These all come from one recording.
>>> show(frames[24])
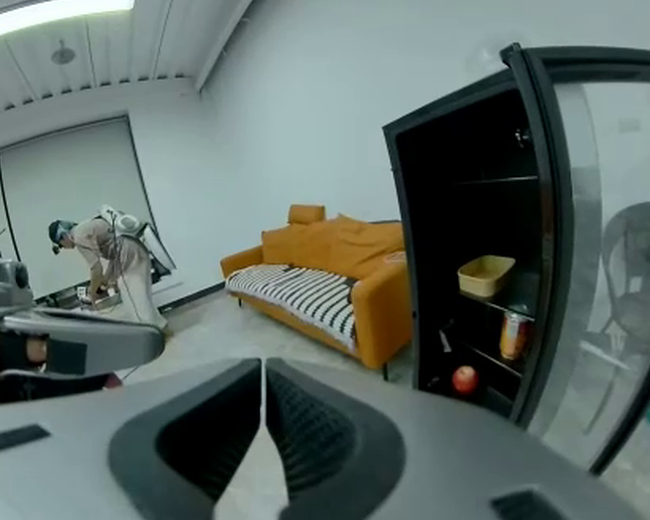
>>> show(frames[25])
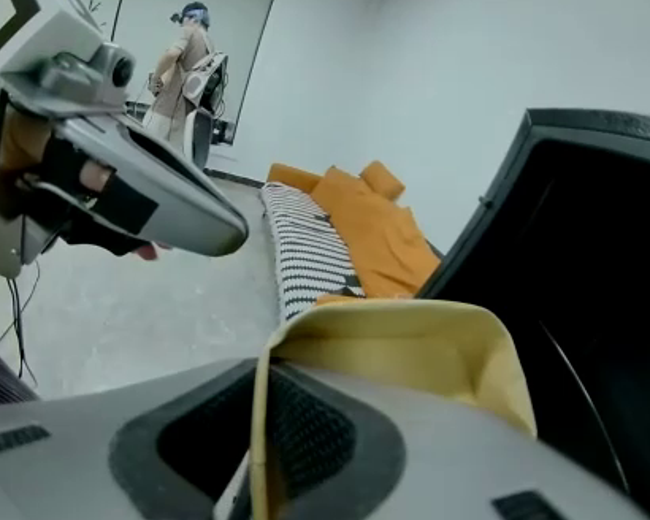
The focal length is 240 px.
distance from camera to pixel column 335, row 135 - 7.7 ft
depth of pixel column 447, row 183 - 3.8 ft
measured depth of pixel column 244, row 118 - 7.4 ft
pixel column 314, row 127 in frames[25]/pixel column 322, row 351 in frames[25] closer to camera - pixel column 322, row 351 in frames[25]
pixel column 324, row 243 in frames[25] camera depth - 4.4 ft
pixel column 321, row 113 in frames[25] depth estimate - 7.9 ft
